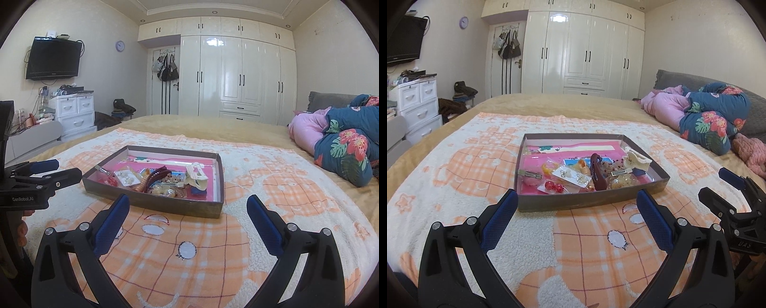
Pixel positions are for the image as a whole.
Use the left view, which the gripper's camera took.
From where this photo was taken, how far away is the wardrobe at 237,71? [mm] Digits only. 2274
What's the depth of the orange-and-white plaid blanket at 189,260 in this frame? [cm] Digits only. 15.2
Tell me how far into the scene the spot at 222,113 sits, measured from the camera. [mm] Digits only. 2616
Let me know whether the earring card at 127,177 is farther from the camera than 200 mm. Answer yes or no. Yes.
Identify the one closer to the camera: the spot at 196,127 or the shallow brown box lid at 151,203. shallow brown box lid at 151,203
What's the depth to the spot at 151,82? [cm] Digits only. 317.4
